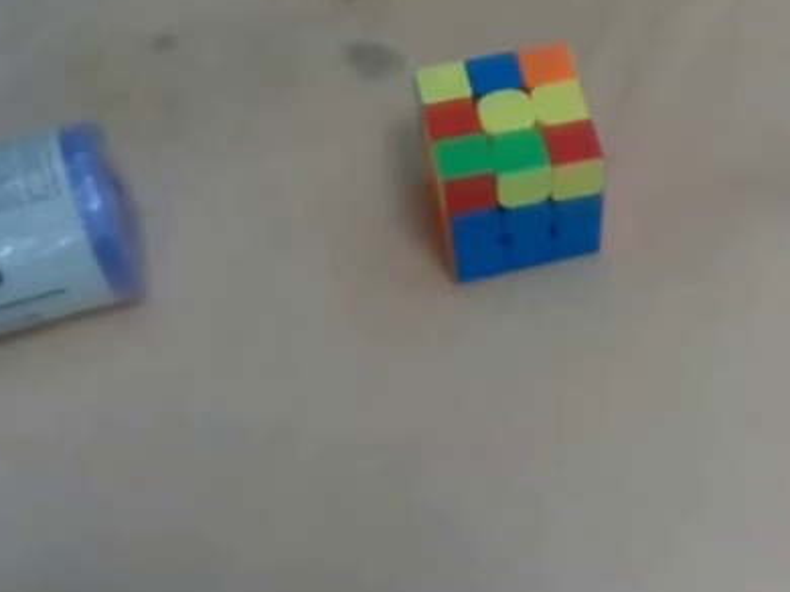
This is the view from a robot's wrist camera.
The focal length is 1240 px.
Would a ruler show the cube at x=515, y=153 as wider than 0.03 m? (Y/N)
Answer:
Y
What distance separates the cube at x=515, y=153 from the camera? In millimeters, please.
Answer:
419 mm or so.
